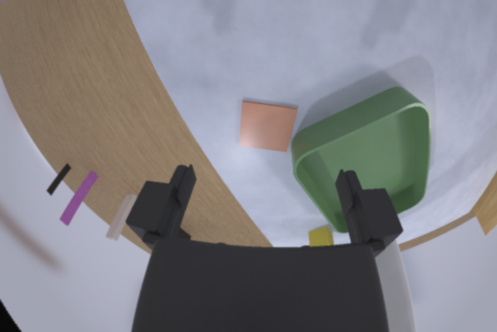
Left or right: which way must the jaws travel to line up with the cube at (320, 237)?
Confirmed: right.
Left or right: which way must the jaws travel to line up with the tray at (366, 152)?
Confirmed: right.
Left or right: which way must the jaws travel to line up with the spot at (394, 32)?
Confirmed: right.
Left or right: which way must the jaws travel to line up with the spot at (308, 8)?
Confirmed: right.
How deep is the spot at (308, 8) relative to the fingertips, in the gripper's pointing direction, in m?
0.084 metres more.
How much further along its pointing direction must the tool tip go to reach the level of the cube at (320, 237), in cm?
6.6 centimetres more.
